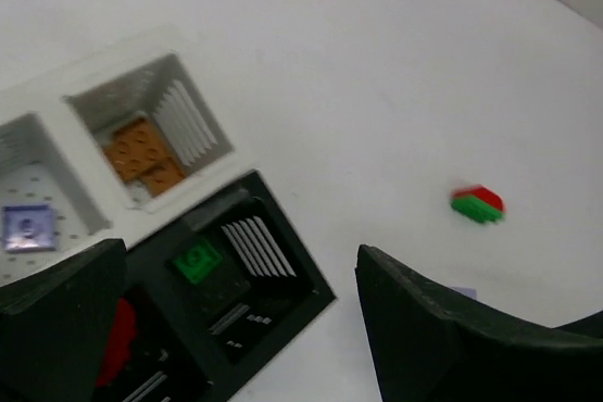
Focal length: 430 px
Work out how far left or right the lilac plate @ 24,225 is from the claw.

left 15.8 cm

Checking: how far is the green brick @ 196,263 from my camera right now?

34.2 cm

How much reach is still needed along the approach axis to get level with the lilac plate @ 24,225?

9.5 cm

For the next grasp on the green brick @ 196,263, shift left or shift right?

left

